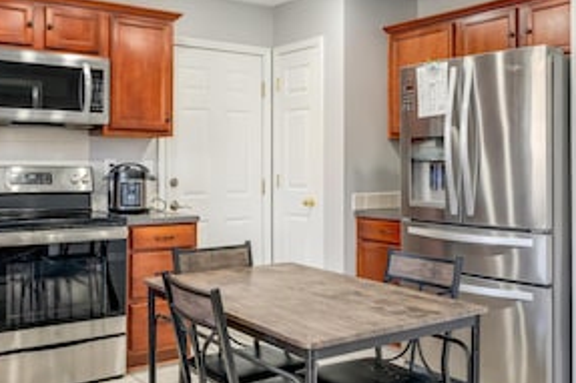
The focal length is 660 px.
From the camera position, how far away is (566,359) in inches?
127

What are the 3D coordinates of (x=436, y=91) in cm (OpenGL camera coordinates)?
(82, 55, -363)

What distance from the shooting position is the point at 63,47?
12.6ft

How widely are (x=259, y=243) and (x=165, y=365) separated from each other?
4.35ft

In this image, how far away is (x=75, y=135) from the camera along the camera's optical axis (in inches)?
166

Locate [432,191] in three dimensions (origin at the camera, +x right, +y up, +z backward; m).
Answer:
(0.81, 0.00, -3.71)

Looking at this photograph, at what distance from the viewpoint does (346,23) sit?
4.45 meters

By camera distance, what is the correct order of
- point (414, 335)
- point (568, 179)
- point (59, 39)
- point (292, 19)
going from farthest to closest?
point (292, 19)
point (59, 39)
point (568, 179)
point (414, 335)

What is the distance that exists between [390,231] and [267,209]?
1.13 meters

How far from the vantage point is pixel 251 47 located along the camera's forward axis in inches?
195

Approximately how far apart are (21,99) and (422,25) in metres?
2.53

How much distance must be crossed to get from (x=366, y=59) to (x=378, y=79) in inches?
6.8

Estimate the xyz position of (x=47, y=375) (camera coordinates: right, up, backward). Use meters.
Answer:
(-1.28, -0.98, -3.55)

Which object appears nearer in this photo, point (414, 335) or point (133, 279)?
point (414, 335)

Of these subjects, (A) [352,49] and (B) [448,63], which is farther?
(A) [352,49]

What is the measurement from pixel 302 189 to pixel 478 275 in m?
1.68

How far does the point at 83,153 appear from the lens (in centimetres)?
424

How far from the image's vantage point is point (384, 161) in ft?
15.4

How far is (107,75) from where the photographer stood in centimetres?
395

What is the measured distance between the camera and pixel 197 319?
1943 millimetres

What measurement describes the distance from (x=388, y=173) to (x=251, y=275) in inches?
91.3

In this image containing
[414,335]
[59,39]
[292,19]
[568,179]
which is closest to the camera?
[414,335]

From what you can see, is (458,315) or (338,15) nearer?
(458,315)
